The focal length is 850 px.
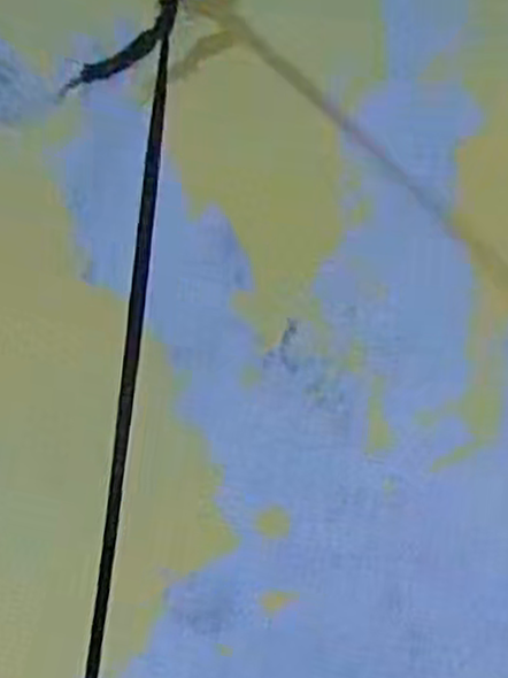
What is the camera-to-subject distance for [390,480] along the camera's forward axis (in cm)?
41.0

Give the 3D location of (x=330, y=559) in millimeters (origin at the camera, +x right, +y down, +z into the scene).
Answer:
(38, 109, 414)

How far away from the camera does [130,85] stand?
0.371 m

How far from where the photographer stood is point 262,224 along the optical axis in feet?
1.270

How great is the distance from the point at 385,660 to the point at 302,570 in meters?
0.065

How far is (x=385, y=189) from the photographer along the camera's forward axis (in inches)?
15.51

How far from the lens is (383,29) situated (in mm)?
384

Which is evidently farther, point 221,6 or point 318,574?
point 318,574

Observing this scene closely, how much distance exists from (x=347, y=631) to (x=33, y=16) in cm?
31.5

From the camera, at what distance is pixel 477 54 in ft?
1.267

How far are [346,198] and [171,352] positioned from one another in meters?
0.103

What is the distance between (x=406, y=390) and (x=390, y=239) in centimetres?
7.0

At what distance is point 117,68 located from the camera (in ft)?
1.209

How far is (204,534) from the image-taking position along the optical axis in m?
0.407

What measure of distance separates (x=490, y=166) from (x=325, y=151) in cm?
7.4

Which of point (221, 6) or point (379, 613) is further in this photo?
point (379, 613)

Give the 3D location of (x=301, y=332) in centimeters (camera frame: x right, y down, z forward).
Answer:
(2.2, -0.2, 39.9)

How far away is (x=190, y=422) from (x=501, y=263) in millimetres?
160

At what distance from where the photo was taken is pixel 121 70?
369mm

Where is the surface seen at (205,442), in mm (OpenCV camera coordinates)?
(-23, 49, 397)

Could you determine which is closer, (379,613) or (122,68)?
(122,68)
